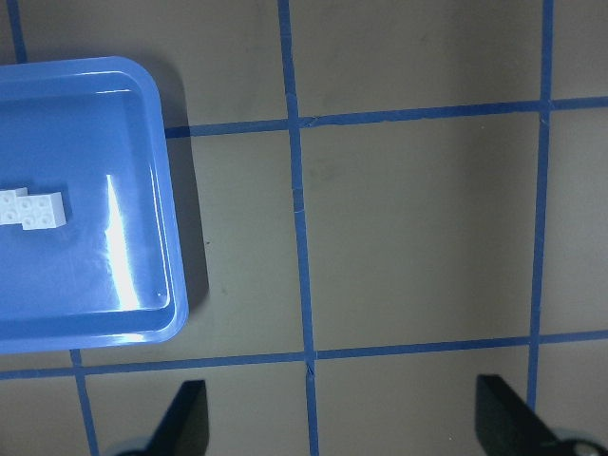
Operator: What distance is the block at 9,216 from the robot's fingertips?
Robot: 390 millimeters.
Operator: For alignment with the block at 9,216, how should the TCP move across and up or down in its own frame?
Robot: 290 millimeters left, then 41 millimeters up.
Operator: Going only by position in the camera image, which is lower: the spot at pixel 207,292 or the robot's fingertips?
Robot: The robot's fingertips.
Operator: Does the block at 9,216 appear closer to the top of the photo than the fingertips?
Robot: Yes.
